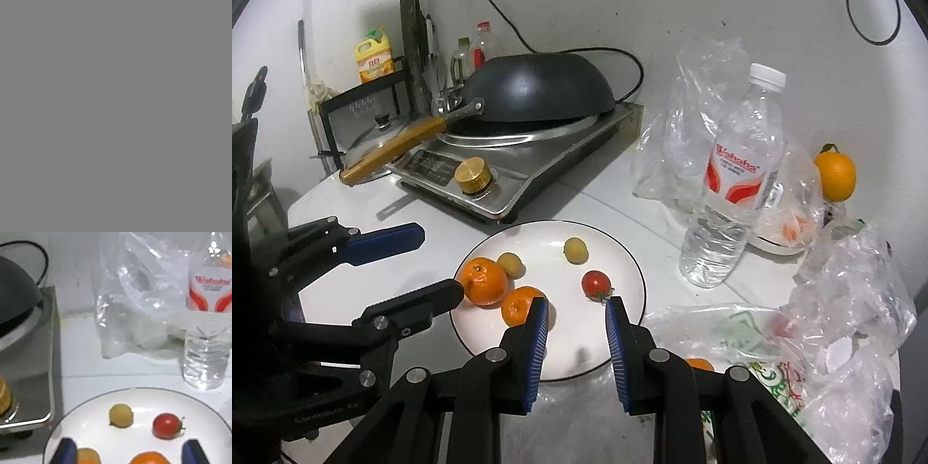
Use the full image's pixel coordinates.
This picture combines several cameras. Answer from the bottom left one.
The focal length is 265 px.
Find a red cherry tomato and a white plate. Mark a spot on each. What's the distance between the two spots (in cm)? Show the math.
Red cherry tomato: pixel (166, 426), depth: about 25.9 cm
White plate: pixel (209, 414), depth: about 26.3 cm
Gap in the image plane: about 4.6 cm
Depth gap = 26.3 - 25.9 = 0.4 cm
Straight-line distance = sqrt(gap in the image plane^2 + depth gap^2) = sqrt(4.6^2 + 0.4^2) = 4.6 cm
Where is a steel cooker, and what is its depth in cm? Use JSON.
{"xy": [26, 377], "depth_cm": 25.4}
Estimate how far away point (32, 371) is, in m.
0.261
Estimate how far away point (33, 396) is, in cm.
23.8
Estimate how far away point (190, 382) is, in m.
0.355
